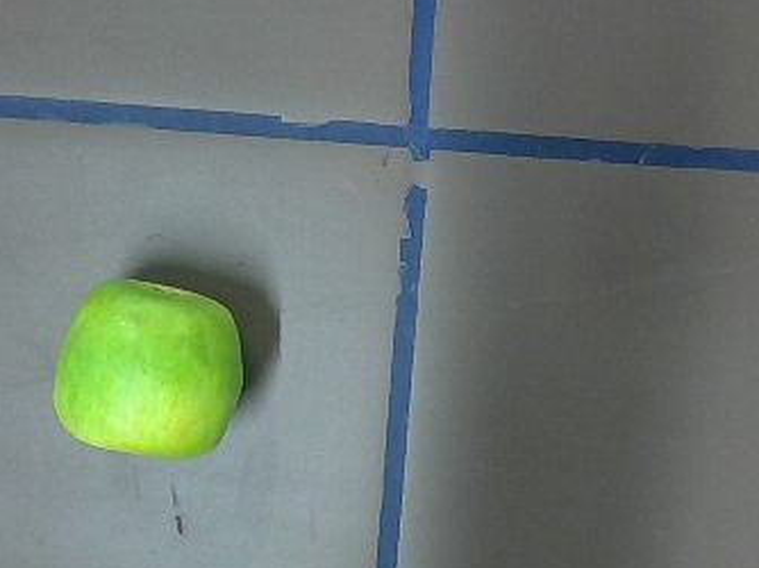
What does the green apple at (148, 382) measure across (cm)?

roughly 7.6cm

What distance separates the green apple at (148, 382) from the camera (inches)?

roughly 17.0in

